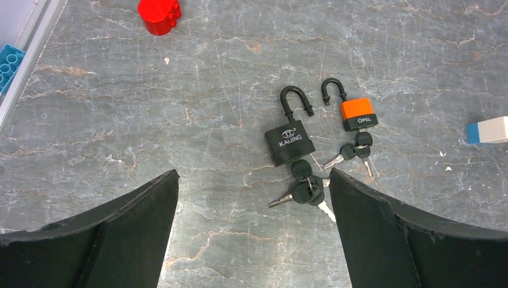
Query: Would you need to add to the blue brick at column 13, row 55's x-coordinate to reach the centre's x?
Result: Yes
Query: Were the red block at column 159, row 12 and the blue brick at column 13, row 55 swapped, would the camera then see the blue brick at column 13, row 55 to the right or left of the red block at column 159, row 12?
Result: Right
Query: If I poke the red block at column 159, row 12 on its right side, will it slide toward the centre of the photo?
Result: No
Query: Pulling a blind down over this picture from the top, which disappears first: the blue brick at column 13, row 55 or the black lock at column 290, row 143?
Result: The blue brick
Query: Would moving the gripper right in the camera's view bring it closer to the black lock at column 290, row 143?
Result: Yes
